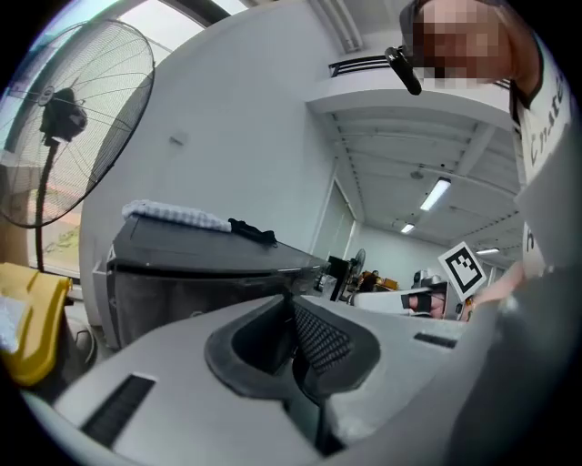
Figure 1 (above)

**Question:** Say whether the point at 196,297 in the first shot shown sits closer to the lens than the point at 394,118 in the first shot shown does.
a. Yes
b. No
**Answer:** a. Yes

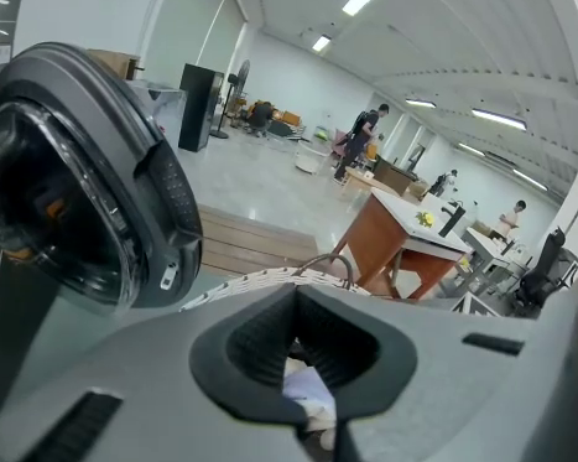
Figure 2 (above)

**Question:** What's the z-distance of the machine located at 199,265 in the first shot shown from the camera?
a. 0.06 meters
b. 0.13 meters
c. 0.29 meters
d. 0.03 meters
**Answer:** b. 0.13 meters

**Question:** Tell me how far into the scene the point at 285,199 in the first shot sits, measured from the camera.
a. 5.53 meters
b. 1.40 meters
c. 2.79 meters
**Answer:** b. 1.40 meters

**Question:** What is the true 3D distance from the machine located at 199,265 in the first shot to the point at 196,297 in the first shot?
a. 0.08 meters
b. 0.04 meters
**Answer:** b. 0.04 meters

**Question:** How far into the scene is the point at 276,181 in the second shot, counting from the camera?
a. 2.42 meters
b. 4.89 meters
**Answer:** a. 2.42 meters

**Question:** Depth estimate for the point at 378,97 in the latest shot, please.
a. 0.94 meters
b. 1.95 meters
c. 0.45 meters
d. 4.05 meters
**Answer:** d. 4.05 meters

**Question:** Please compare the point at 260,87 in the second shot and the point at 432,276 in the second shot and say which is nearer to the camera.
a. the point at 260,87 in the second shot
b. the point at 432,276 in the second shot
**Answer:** b. the point at 432,276 in the second shot

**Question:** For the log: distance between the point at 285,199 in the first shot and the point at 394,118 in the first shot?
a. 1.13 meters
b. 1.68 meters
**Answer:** b. 1.68 meters

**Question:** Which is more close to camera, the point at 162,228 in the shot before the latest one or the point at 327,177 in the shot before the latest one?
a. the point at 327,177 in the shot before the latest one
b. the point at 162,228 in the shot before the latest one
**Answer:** b. the point at 162,228 in the shot before the latest one

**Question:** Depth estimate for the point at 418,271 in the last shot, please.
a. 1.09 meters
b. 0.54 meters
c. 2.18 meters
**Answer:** a. 1.09 meters

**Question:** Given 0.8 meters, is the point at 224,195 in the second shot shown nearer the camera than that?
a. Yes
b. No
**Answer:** b. No

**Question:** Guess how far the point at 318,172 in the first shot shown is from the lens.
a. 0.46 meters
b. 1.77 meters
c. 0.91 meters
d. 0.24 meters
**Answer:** b. 1.77 meters

